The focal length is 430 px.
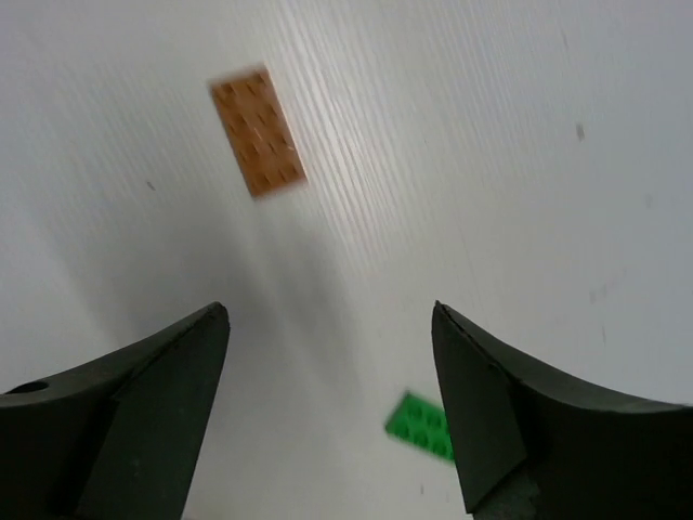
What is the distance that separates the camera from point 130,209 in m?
0.23

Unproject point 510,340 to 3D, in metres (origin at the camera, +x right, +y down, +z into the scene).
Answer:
(0.113, 0.051, 0.293)

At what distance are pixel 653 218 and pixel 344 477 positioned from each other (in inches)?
11.02

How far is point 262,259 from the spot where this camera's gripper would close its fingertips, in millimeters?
112

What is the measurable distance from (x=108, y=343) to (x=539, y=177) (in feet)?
0.93

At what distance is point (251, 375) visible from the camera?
0.27 m

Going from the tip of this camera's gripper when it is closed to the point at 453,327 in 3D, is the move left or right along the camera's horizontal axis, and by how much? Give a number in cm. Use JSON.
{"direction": "right", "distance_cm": 3.7}

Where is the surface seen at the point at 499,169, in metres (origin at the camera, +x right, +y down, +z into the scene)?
(0.095, -0.060, 0.263)

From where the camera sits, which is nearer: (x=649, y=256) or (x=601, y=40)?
(x=601, y=40)

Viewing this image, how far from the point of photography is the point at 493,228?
0.891 ft

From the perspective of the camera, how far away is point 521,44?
0.25 m

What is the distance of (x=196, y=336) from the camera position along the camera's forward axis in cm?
11.8

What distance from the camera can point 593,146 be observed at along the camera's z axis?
27.1cm

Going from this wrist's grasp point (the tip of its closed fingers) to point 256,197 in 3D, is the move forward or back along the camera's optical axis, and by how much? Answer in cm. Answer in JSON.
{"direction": "forward", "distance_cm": 9.2}

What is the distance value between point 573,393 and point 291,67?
0.21m

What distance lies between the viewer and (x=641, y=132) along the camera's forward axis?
274 mm

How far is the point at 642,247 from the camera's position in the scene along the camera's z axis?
0.29 m

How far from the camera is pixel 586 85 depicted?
0.26 metres

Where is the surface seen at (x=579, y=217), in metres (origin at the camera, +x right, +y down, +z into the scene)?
(0.155, -0.033, 0.281)

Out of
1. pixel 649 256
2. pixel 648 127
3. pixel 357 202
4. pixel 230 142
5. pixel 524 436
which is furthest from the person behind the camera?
pixel 649 256

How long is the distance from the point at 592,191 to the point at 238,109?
22.9 cm

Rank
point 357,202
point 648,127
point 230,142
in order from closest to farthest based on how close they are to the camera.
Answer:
point 230,142 → point 357,202 → point 648,127

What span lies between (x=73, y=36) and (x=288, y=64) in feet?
0.35

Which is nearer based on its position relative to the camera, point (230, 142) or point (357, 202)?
point (230, 142)

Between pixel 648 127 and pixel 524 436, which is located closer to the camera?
pixel 524 436

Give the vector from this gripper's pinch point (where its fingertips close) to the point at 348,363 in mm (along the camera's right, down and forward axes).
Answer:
(7, 46, 125)
